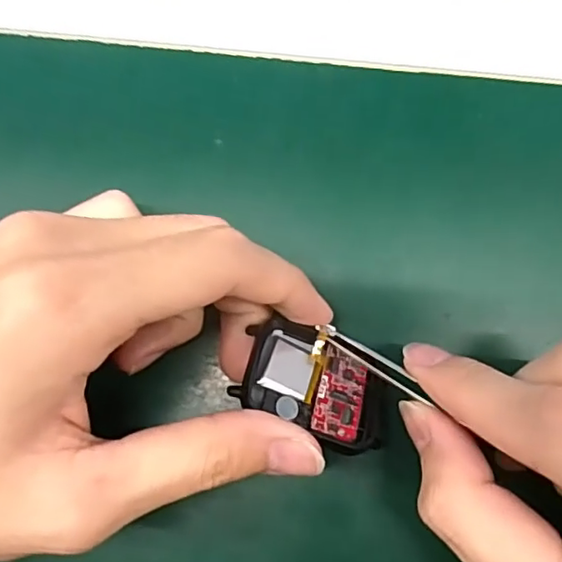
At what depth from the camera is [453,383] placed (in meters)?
0.155

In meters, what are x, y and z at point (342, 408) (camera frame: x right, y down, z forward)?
(0.019, 0.040, 0.175)

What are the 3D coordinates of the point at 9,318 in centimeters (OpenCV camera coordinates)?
(-6.0, 0.8, 12.3)

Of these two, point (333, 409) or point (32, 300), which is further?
point (333, 409)

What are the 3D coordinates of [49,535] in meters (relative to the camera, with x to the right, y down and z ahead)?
(-0.056, 0.062, 0.136)

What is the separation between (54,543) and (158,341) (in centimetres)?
6.5

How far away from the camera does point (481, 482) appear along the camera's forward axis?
5.69 inches

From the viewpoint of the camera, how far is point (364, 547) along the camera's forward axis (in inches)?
7.21

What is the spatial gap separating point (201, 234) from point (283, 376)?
0.055m

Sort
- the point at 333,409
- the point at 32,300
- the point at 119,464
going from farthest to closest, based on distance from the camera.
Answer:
the point at 333,409
the point at 119,464
the point at 32,300

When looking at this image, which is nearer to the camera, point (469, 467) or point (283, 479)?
point (469, 467)

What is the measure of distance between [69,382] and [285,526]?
0.309 feet

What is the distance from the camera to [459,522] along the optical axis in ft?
0.468

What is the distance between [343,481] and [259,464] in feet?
0.148

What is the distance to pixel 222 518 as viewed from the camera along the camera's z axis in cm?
18.9

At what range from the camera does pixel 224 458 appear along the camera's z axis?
151 millimetres

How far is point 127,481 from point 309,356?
0.221ft

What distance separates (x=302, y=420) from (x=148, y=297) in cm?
6.3

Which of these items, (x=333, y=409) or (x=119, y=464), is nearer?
(x=119, y=464)

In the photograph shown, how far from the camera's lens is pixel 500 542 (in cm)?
13.8

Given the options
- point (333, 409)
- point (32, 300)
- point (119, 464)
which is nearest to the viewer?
point (32, 300)

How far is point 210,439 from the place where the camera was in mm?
150

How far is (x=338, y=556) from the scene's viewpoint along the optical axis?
183 millimetres
